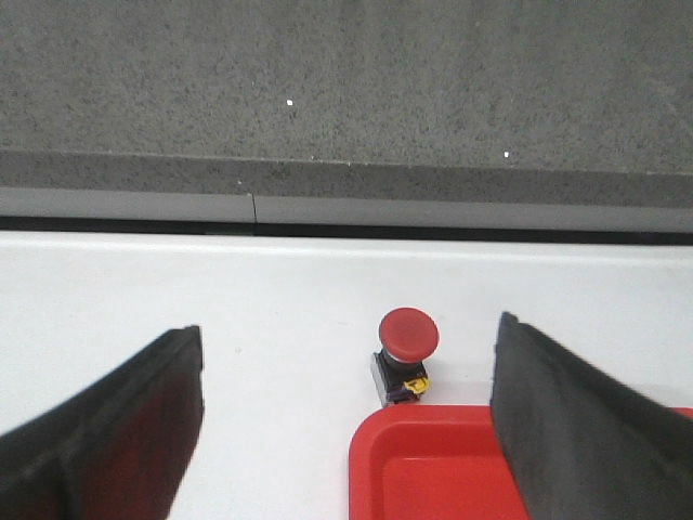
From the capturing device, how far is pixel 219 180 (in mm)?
428

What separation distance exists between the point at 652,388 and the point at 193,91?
44.5cm

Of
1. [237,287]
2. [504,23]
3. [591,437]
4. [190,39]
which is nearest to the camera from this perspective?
[591,437]

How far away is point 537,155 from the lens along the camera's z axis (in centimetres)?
43.3

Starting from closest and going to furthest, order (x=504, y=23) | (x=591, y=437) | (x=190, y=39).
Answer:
1. (x=591, y=437)
2. (x=190, y=39)
3. (x=504, y=23)

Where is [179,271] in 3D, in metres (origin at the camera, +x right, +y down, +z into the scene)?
(-0.144, 0.030, 0.457)

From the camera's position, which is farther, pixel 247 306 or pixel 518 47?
pixel 518 47

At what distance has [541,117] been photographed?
469 millimetres

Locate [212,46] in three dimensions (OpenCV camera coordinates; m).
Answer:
(-0.132, -0.186, 0.524)

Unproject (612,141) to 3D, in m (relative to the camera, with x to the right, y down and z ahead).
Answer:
(0.223, -0.079, 0.450)

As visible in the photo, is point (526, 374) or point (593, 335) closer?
point (526, 374)

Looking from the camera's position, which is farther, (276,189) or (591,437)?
(276,189)

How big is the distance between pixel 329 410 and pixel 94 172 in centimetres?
25.8

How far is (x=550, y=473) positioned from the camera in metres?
0.089

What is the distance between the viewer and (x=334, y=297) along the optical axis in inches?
17.65

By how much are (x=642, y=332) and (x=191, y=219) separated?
1.307 feet

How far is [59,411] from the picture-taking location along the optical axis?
0.247 feet

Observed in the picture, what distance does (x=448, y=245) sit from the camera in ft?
1.616

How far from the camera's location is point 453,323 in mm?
437

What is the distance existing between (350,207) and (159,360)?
379 mm

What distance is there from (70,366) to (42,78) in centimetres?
25.4

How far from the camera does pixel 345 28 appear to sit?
1.849ft

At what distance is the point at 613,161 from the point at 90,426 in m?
0.445
